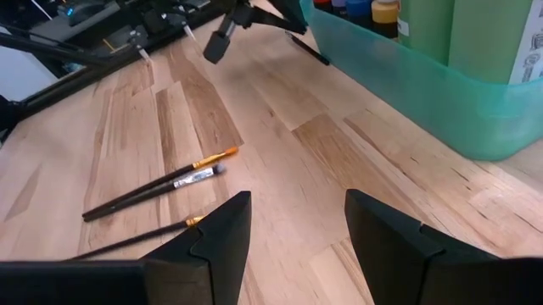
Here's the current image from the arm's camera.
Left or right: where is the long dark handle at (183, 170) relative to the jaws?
I'm going with left.

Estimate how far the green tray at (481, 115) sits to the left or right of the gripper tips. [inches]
Maybe 4.0 inches to the right.

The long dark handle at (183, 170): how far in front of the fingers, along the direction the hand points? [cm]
The long dark handle at (183, 170) is 15.5 centimetres ahead.

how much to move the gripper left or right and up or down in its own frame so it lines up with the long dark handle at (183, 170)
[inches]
Aligning the claw with the long dark handle at (183, 170) in gripper coordinates takes 4.1 inches to the left and 2.3 inches down.

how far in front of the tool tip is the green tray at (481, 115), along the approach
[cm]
That'd be 5.2 centimetres.

